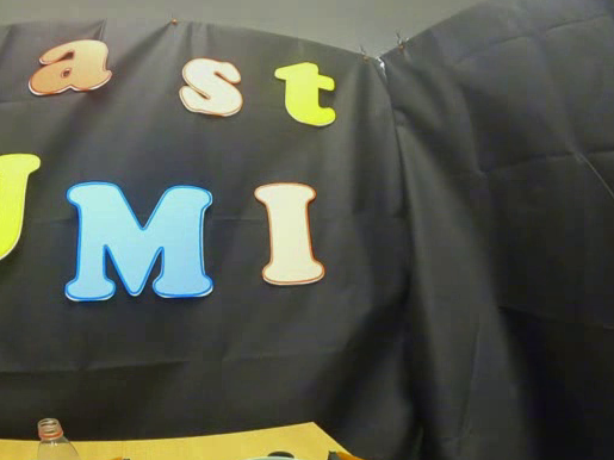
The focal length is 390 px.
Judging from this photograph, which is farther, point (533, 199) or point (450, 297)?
point (450, 297)

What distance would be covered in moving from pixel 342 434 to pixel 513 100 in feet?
3.608

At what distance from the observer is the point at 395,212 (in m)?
1.121

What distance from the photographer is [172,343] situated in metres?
0.820

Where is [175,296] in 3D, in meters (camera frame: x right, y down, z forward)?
(-0.305, 0.172, 0.852)

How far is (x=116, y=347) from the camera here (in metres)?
0.767

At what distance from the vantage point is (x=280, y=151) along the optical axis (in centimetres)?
105.8

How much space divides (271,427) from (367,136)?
0.995 meters

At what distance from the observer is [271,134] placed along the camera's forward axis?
1062mm

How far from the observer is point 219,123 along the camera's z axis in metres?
1.008

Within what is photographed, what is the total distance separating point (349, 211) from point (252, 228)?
29.1cm

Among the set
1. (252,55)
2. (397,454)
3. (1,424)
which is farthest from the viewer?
(252,55)

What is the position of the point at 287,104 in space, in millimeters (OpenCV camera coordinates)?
(-39, -434, 1116)

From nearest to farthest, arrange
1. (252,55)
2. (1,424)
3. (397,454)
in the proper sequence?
(1,424) → (397,454) → (252,55)

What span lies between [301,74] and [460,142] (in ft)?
1.797

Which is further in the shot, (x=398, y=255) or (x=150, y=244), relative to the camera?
(x=398, y=255)

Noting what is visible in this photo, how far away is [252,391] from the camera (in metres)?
0.860

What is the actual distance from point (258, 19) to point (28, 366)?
1.487 m

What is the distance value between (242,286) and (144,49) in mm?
845

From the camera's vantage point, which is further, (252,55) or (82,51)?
(252,55)

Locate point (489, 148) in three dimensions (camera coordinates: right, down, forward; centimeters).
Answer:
(48.3, -25.9, 91.0)

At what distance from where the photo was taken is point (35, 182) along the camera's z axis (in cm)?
76.3

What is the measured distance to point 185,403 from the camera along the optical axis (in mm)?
796
